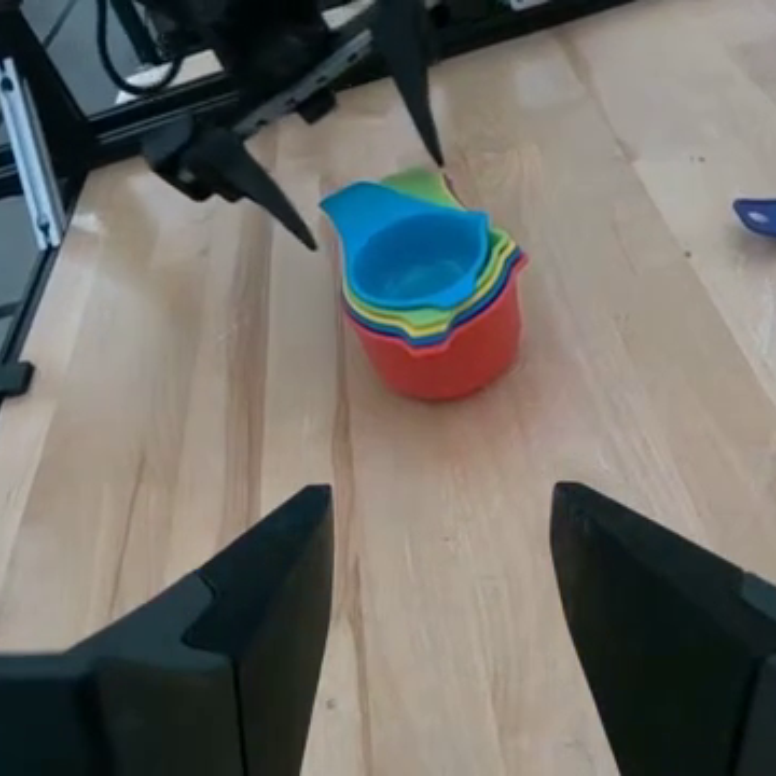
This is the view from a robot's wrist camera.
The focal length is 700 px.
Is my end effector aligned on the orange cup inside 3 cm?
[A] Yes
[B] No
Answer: B
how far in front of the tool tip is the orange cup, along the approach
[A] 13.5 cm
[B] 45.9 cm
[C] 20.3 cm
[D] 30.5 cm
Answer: C
